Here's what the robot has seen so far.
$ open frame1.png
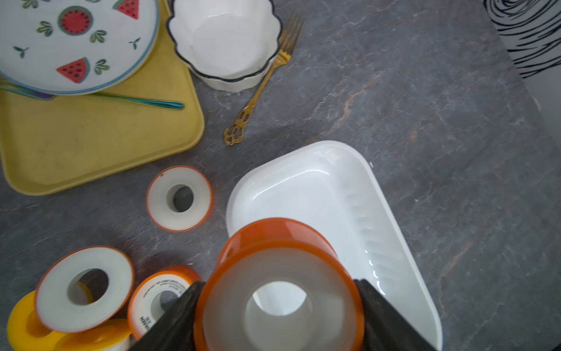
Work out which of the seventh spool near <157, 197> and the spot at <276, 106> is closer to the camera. seventh spool near <157, 197>
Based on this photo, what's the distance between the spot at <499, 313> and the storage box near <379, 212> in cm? 25.0
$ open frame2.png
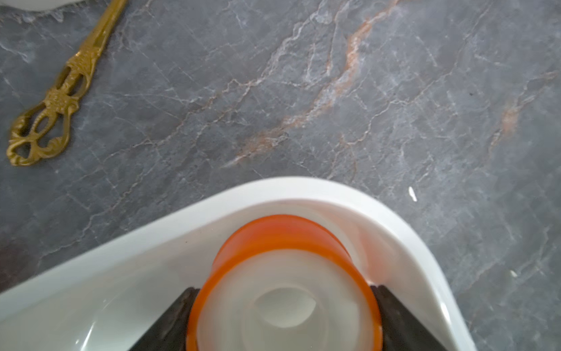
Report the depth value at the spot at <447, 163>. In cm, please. 14.0
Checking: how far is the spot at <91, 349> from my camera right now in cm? 11.1
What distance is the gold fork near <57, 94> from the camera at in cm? 11.4
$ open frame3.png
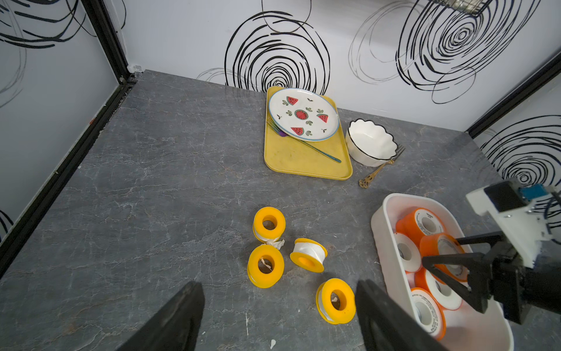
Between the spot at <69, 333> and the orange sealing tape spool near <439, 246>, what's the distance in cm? 53.8
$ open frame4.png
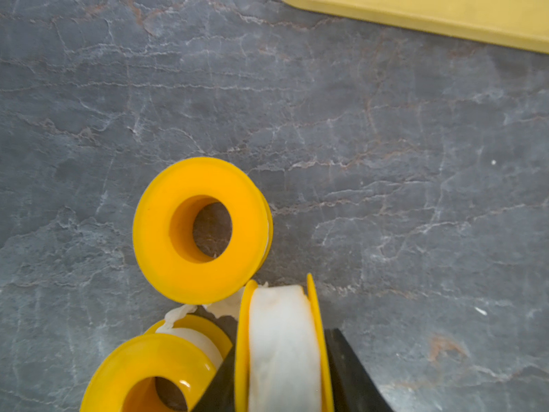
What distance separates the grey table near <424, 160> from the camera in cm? 11.8
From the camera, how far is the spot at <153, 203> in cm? 10.3
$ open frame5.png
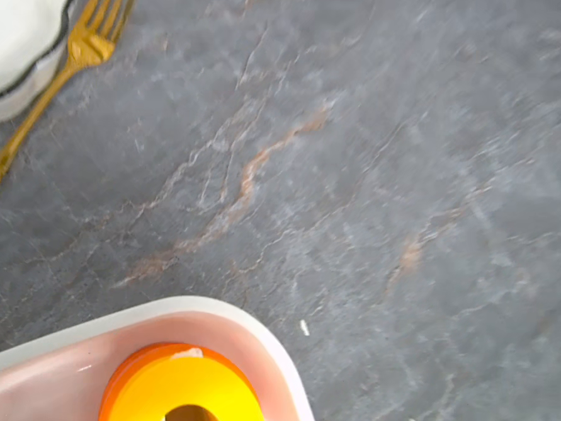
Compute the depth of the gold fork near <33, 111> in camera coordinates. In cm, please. 21.4
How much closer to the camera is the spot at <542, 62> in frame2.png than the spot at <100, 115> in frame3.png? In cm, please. 33.2
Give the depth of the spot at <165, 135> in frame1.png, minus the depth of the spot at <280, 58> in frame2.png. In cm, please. 12.7
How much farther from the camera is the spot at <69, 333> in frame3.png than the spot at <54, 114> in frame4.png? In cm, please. 10.5
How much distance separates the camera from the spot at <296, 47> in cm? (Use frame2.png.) 13.1
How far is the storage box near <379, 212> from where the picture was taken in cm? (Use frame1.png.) 22.5
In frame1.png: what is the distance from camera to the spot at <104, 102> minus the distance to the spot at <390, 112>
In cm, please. -5.4
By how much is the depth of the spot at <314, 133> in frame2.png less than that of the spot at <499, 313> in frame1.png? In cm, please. 14.6
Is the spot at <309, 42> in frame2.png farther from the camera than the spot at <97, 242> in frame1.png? no
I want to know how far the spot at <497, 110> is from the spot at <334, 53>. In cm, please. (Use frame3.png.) 62.4
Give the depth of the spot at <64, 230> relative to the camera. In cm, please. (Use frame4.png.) 13.2
